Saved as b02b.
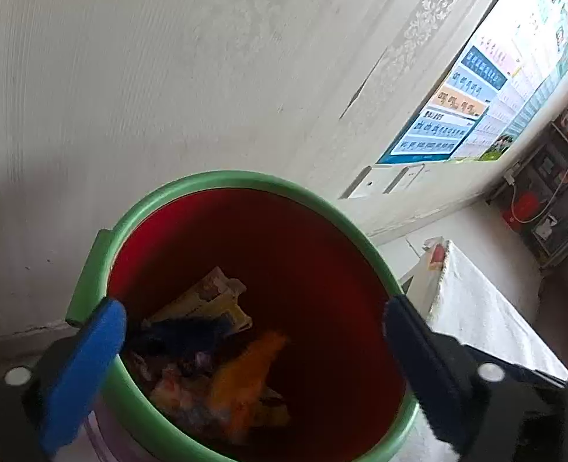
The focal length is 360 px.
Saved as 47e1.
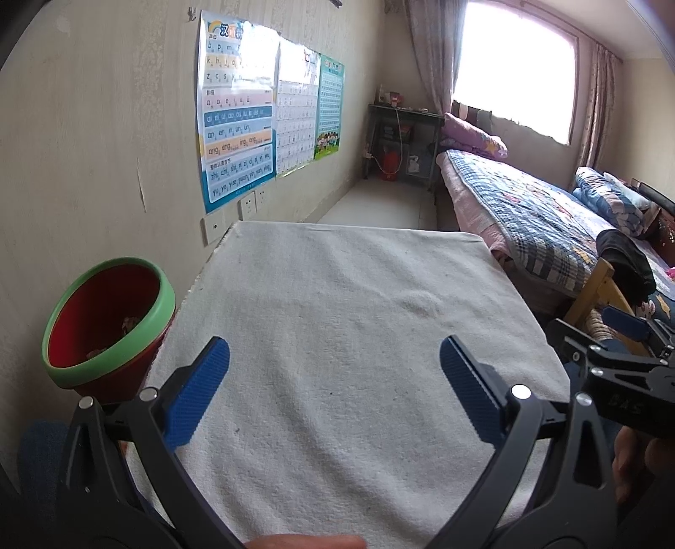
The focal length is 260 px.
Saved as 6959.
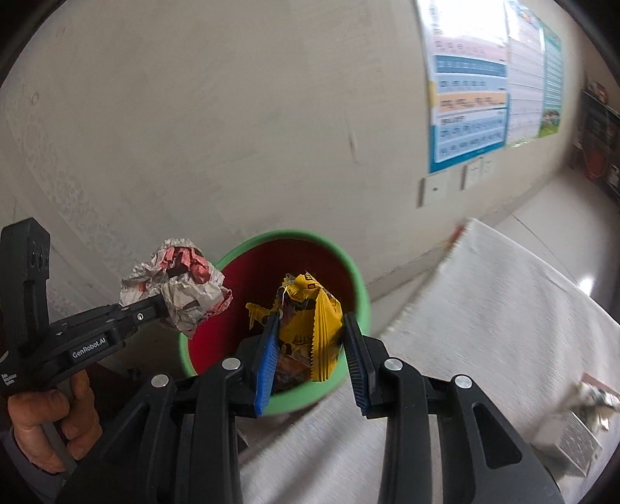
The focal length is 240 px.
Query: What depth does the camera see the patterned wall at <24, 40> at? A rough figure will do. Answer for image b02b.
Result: 164 millimeters.
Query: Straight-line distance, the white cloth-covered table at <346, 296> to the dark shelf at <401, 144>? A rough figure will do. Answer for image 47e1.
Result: 2337 millimeters.
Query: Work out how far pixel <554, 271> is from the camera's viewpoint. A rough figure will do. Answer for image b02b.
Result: 1867 millimeters.
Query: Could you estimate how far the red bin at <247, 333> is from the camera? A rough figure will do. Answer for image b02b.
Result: 377 millimeters.
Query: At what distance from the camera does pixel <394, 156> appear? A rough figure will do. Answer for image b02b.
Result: 672 millimeters.
